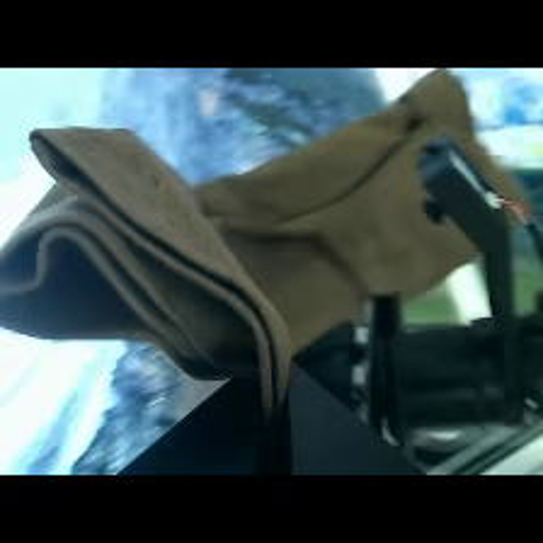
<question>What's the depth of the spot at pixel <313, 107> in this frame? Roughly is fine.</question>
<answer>about 23 inches</answer>
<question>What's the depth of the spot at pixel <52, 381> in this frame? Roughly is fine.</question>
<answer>about 18 inches</answer>
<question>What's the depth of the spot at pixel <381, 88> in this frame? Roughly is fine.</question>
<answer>about 25 inches</answer>
